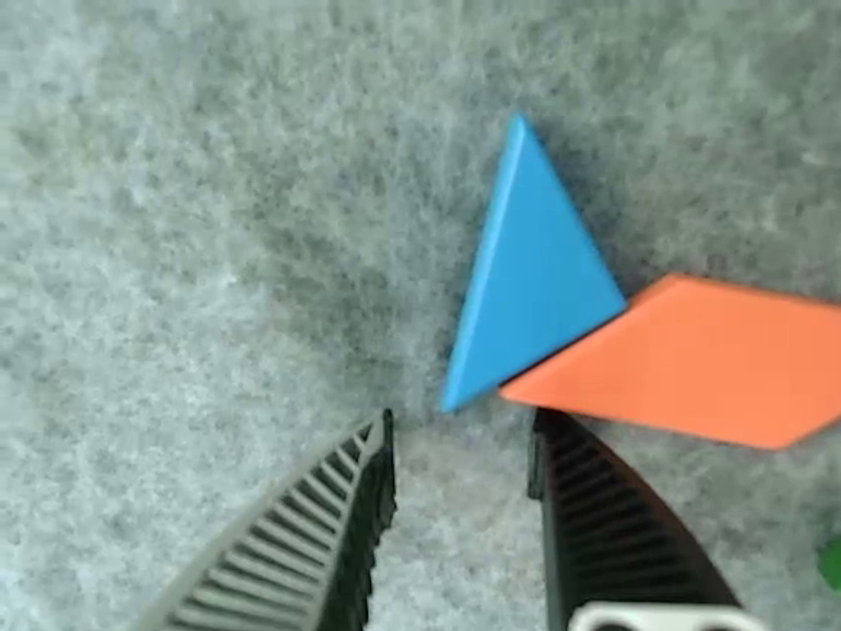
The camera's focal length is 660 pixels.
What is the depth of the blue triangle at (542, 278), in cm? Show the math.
Physical size ~ 2.4 cm
Opposite edges: (475, 261), (625, 299)
Size in pixels = sqrt((625 - 475)**2 + (299 - 261)**2) = 155 px
Distance = focal length * physical size / size in pixels = 660 * 2.4 / 155 = 10.2 cm
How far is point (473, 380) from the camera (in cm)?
10.6
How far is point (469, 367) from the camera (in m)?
0.10
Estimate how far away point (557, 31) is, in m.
0.09
